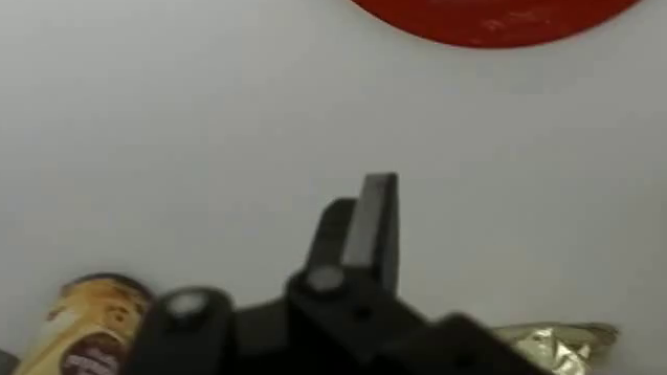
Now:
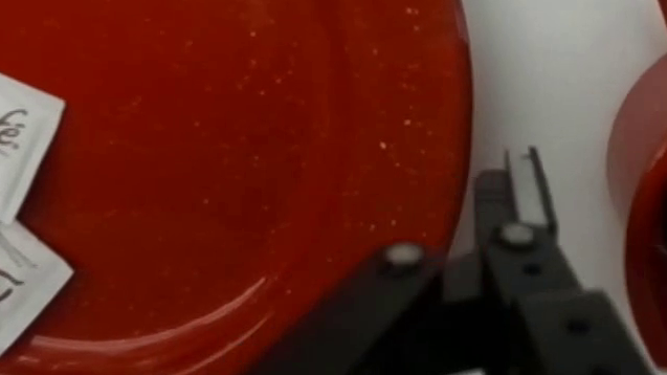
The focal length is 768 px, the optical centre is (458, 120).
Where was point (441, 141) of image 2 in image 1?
out of view
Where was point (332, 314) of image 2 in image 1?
on the gripper
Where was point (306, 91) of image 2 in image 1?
out of view
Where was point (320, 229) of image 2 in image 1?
out of view
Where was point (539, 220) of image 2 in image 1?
on the gripper
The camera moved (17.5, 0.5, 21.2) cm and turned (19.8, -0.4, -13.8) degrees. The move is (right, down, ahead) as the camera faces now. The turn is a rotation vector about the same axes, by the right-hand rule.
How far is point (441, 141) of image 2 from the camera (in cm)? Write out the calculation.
Match in image 1: out of view, so can't triangulate
Depth by eye ≈ 22.1 cm
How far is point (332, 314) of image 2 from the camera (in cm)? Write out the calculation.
Match in image 1: it moves with the camera, so can't triangulate
Depth by eye ≈ 10.5 cm
